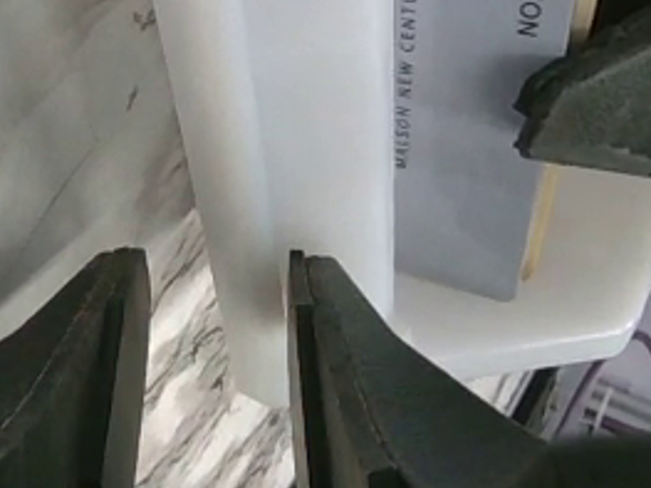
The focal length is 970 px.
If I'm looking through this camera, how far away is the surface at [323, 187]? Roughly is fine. 14 centimetres
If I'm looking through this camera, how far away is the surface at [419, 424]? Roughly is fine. 8 centimetres
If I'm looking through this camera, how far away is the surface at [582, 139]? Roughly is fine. 14 centimetres
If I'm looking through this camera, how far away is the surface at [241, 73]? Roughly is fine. 12 centimetres
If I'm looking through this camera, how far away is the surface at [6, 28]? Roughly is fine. 12 centimetres
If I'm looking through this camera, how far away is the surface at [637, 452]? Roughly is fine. 3 centimetres
